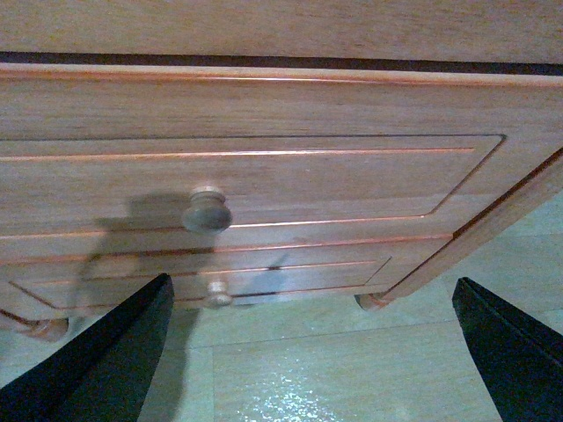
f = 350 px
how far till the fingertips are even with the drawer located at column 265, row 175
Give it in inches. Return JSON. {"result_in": 2.7}
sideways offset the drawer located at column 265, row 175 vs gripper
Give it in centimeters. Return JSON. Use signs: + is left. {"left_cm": 1.6}
